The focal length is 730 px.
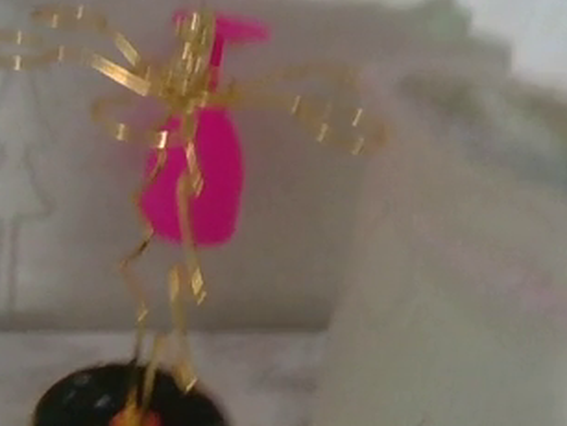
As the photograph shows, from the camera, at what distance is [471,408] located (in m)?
0.429

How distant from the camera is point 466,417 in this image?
17.08 inches

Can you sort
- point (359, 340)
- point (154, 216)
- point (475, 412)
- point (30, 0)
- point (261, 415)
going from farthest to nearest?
1. point (261, 415)
2. point (154, 216)
3. point (30, 0)
4. point (359, 340)
5. point (475, 412)

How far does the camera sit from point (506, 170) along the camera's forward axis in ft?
1.225

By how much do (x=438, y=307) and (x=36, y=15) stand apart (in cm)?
36.1

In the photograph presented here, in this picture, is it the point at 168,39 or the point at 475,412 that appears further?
the point at 168,39

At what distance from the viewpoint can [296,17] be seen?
609 mm

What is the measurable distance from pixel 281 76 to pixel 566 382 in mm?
344

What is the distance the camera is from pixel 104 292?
2.233 feet

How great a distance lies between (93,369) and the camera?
1.934 feet

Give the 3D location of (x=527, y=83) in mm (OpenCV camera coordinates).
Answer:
(195, -104, 592)

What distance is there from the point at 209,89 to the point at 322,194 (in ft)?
0.952

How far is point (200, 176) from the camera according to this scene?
55.8 cm

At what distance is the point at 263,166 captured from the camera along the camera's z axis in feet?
2.201

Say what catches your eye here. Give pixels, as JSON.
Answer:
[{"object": "pink glass", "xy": [218, 181]}]

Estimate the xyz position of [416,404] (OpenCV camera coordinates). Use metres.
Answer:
(0.081, 0.118, 0.449)

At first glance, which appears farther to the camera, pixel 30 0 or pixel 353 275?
pixel 30 0

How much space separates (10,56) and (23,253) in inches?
7.17
